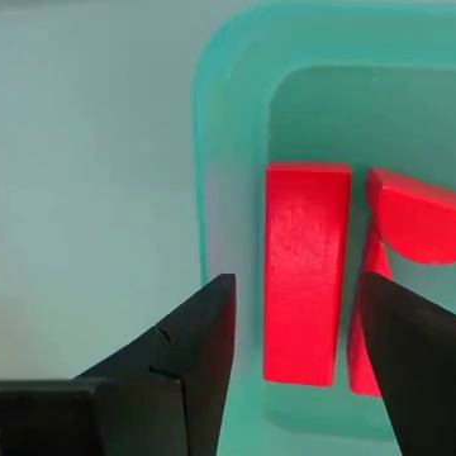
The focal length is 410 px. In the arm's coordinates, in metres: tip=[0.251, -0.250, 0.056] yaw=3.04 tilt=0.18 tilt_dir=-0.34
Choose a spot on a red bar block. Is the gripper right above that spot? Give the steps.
Red bar block: pixel (374, 261)
Where the gripper would land: (315, 255)
Gap right in the picture ≈ 0.019 m
Gap up in the picture ≈ -0.002 m
Picture right, in the arm's axes = (cos(yaw), sin(yaw)) = (cos(3.04), sin(3.04)) = (-0.995, 0.101)
Picture up, in the arm's axes = (-sin(yaw), cos(yaw)) = (-0.101, -0.995)
Move = gap right × picture right + gap up × picture up = 0.019 × (-0.995, 0.101) + (-0.002) × (-0.101, -0.995) = (-0.019, 0.004) m
New position = tip + move = (0.251, -0.250) + (-0.019, 0.004) = (0.232, -0.246) m
Length of the move = √((-0.019)² + 0.004²) = 0.019 m
Lined up (within 0.02 m)? 0.019 < 0.02, so yes
